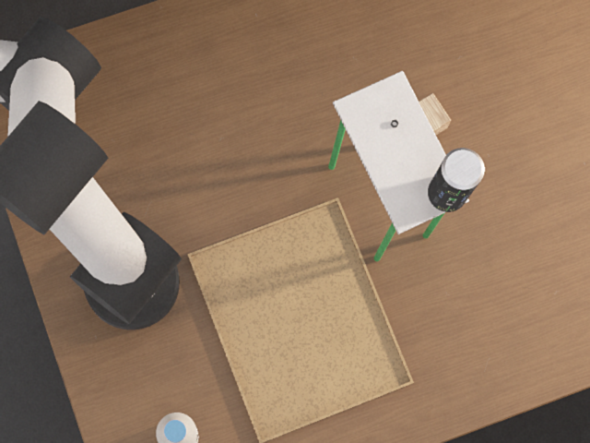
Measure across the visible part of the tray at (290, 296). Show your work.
True size ≈ 30.1 cm
Endpoints: (263, 226), (336, 412)
Size in the image = √((336 − 263)² + (412 − 226)²) = 200 px
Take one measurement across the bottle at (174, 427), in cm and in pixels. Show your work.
True size ≈ 5.4 cm
Endpoints: (157, 427), (195, 427)
Size in the image = 195 − 157 = 38 px
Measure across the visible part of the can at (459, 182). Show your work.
True size ≈ 5.0 cm
Endpoints: (438, 168), (472, 191)
Size in the image = √((472 − 438)² + (191 − 168)²) = 41 px
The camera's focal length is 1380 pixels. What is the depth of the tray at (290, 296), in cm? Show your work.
Depth = focal length × true size ÷ size in the image = 1380 × 30.1 ÷ 200 = 207.7 cm
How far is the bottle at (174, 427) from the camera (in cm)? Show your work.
Depth = focal length × true size ÷ size in the image = 1380 × 5.4 ÷ 38 = 196.1 cm
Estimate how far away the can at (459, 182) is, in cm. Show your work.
Depth = focal length × true size ÷ size in the image = 1380 × 5.0 ÷ 41 = 168.3 cm
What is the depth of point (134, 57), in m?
2.149
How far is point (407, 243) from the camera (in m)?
2.104
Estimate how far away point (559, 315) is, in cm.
209.0
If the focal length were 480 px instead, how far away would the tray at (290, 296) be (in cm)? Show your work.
Depth = focal length × true size ÷ size in the image = 480 × 30.1 ÷ 200 = 72.2 cm
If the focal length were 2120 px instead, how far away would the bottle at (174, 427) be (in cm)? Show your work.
Depth = focal length × true size ÷ size in the image = 2120 × 5.4 ÷ 38 = 301.3 cm
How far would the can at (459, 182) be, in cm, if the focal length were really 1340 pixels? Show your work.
Depth = focal length × true size ÷ size in the image = 1340 × 5.0 ÷ 41 = 163.4 cm
